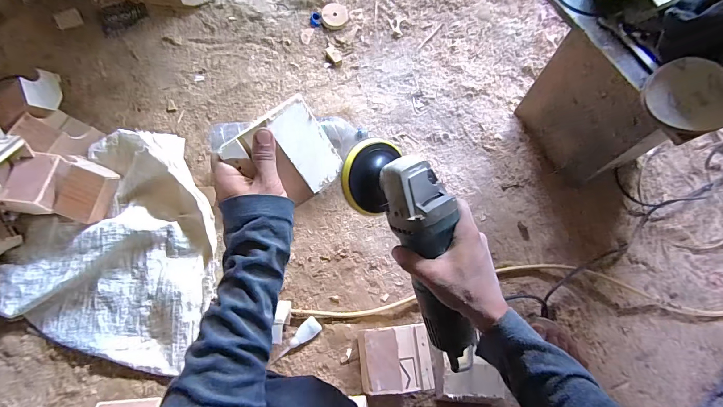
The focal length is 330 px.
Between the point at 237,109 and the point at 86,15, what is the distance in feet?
1.56

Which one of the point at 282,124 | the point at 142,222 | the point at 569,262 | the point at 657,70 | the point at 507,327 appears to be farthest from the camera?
the point at 569,262

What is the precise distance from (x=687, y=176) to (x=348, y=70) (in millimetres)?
809

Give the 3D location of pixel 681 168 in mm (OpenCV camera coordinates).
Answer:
(713, -78, 745)

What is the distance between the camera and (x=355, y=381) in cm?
59.8

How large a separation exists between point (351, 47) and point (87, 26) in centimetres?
65.8

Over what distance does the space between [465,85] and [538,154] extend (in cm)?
23.2

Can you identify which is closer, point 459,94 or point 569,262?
point 569,262

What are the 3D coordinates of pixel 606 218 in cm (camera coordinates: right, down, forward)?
(51.8, 3.1, 70.7)

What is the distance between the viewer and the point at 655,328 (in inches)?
25.32

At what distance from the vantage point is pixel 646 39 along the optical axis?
0.46 metres

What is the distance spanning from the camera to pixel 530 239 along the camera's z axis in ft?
2.26

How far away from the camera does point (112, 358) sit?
0.58m

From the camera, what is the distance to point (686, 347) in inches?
24.90

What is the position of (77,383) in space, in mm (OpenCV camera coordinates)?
(-495, 314, 583)

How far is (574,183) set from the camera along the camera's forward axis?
2.298 feet

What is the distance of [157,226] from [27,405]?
1.200 ft

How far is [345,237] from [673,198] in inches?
28.07

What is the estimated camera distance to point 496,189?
72.4cm

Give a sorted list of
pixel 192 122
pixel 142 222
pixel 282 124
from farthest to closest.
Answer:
pixel 192 122 → pixel 142 222 → pixel 282 124

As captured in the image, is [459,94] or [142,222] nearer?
[142,222]

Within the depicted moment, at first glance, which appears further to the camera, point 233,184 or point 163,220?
point 163,220

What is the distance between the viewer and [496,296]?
339 millimetres
